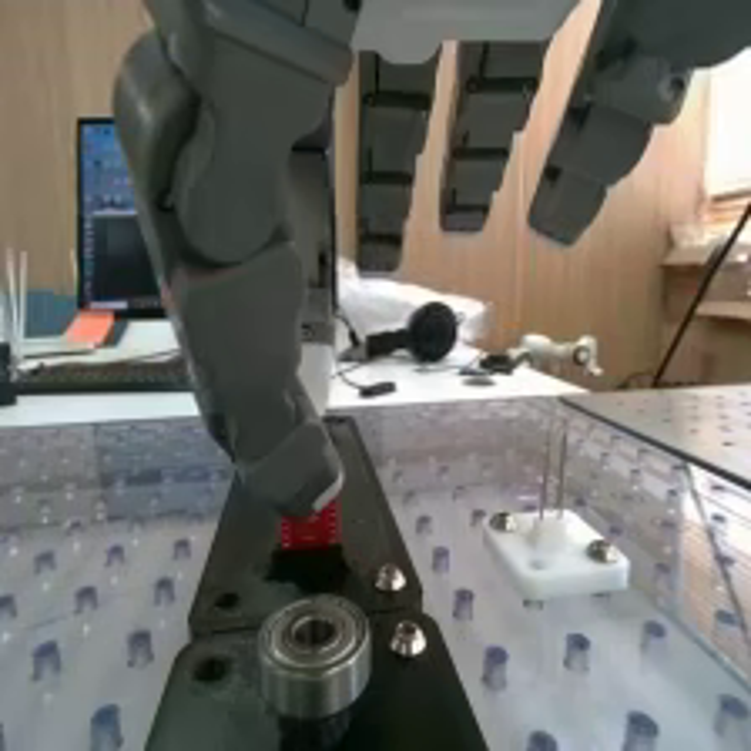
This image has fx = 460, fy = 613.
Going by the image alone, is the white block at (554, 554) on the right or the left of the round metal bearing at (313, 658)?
right

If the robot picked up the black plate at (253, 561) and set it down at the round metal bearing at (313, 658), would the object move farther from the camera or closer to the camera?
closer

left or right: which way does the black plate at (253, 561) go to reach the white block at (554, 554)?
right

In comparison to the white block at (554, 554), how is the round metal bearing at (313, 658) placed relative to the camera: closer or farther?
closer

